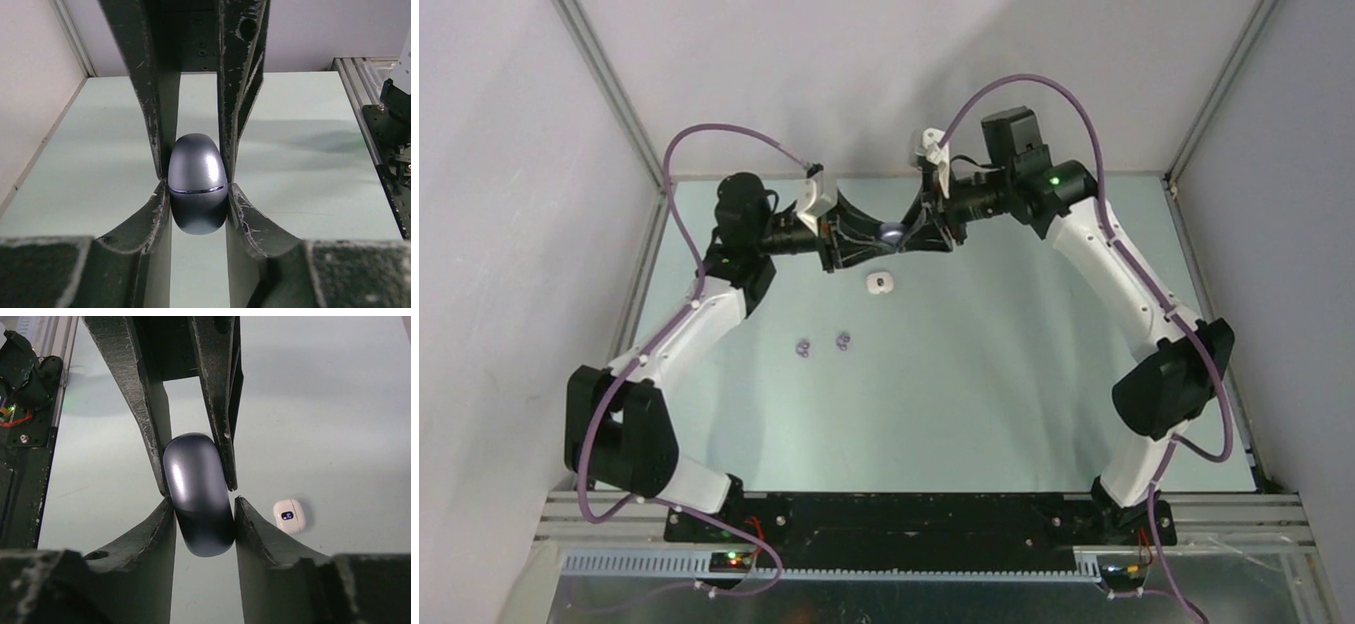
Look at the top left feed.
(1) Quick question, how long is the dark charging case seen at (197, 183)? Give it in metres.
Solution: Around 0.051 metres, longest side.
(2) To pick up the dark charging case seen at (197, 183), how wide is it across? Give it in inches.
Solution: Roughly 1.1 inches.
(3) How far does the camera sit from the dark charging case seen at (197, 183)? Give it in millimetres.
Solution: Around 130 millimetres.
